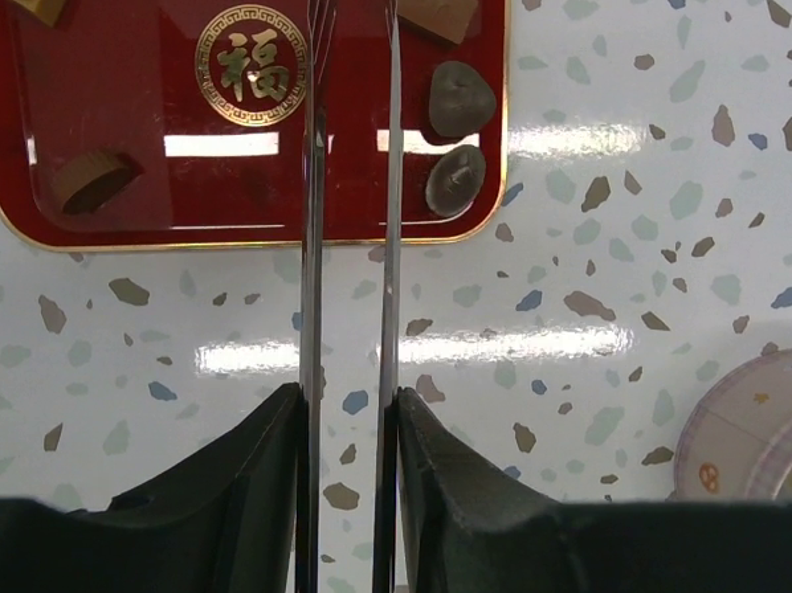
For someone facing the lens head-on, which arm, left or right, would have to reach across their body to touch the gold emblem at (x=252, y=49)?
left
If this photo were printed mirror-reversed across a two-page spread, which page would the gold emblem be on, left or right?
right
